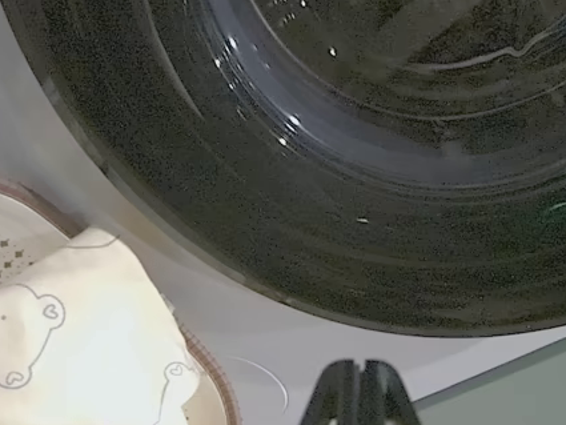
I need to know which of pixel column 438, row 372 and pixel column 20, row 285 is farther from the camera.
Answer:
Pixel column 438, row 372.
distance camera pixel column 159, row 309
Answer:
50.5 cm.
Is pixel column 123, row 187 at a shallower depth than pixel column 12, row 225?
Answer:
Yes.
